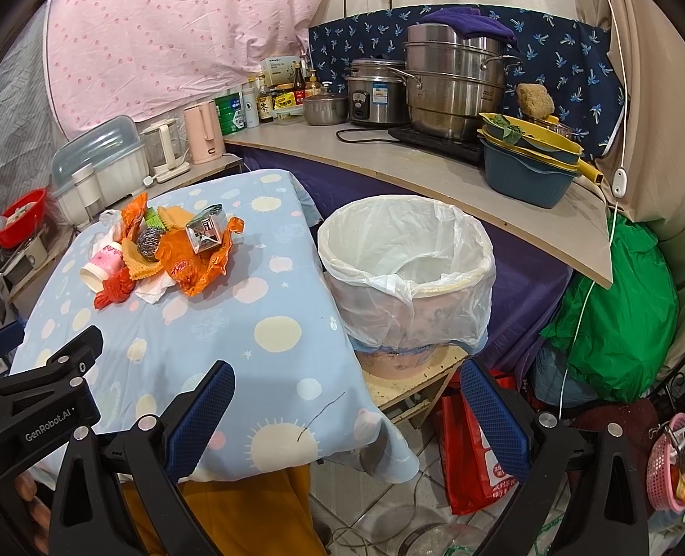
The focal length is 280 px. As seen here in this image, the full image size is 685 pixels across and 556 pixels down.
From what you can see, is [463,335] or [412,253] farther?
[412,253]

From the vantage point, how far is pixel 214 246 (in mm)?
369

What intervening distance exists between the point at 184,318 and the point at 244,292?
9.0 centimetres

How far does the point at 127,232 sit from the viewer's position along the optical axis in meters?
0.439

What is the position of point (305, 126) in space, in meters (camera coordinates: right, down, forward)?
(-0.146, -0.584, 0.958)

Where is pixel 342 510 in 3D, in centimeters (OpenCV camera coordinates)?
(-0.5, 73.6, 65.6)

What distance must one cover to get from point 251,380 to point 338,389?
8.8cm

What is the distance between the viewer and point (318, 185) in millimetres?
821

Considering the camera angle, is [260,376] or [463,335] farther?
[463,335]

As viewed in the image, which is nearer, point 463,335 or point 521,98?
point 463,335

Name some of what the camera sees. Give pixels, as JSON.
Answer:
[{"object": "bin", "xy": [405, 270]}]

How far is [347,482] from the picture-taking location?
73.3cm

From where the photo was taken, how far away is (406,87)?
611 millimetres

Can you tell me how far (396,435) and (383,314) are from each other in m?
0.145

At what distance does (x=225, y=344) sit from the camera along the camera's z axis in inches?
11.46

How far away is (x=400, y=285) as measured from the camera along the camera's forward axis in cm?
29.6

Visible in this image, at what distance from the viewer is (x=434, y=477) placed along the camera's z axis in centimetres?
70.8

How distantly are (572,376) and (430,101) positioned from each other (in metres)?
0.761
